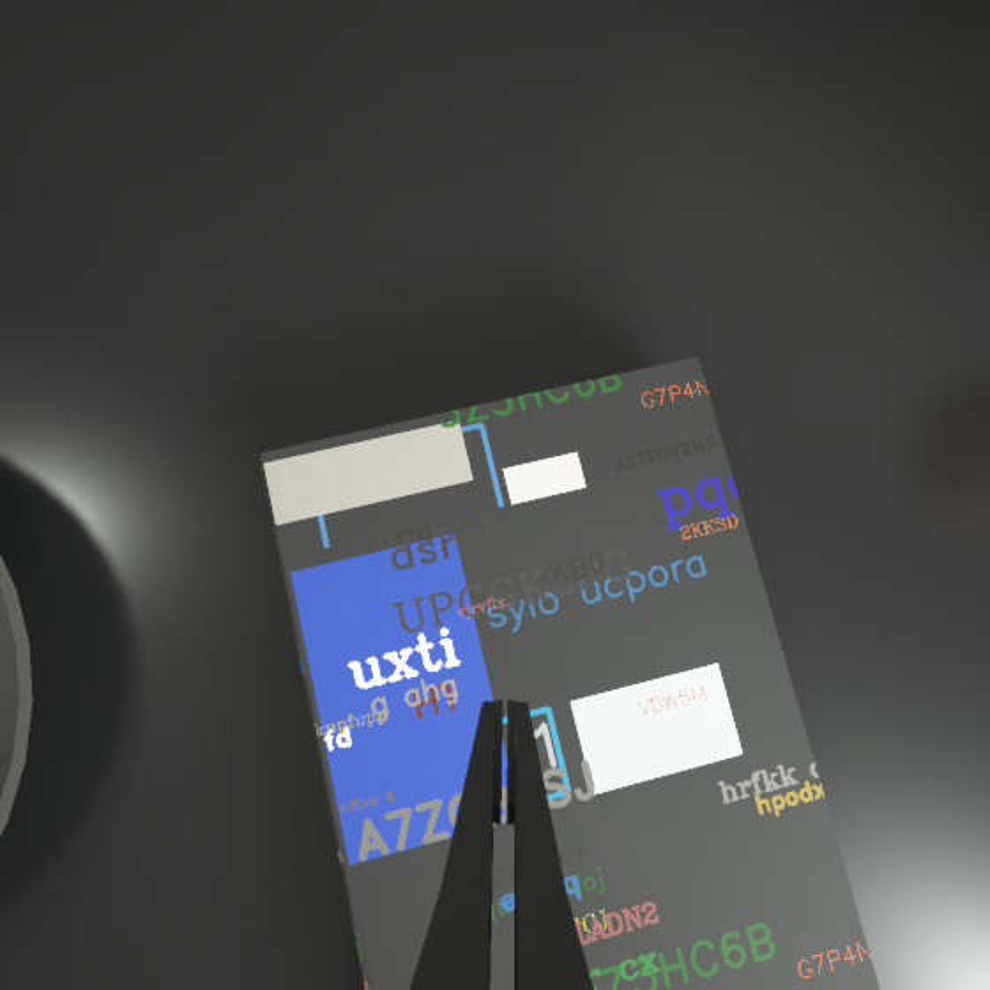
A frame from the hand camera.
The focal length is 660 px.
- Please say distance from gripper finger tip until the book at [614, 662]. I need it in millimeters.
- Looks like 56 mm.
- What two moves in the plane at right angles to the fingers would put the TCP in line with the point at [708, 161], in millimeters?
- Approximately 62 mm to the right and 74 mm up.
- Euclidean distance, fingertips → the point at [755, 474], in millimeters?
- Close to 117 mm.
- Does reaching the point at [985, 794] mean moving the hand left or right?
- right
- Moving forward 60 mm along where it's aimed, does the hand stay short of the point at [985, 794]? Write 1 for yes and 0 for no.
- 0
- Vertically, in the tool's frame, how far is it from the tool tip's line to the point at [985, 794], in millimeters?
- 75 mm down in the tool frame.
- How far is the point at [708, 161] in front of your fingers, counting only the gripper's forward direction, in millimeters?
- 153 mm from the fingertips.
